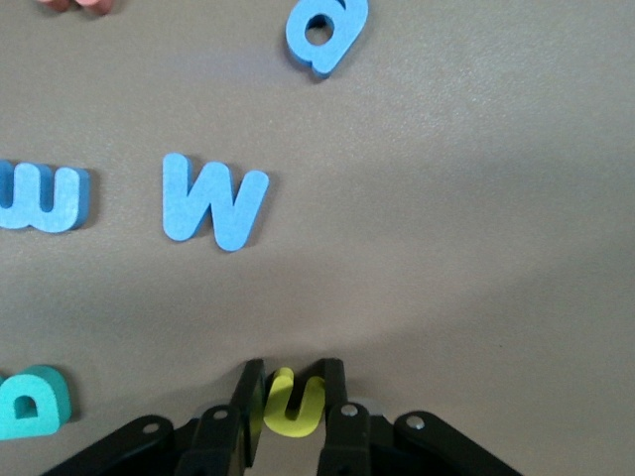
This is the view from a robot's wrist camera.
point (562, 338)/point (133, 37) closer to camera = point (133, 37)
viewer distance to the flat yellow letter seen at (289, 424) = 14.8 cm
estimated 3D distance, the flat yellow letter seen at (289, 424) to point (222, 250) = 7.2 cm
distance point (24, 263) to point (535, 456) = 23.0 cm
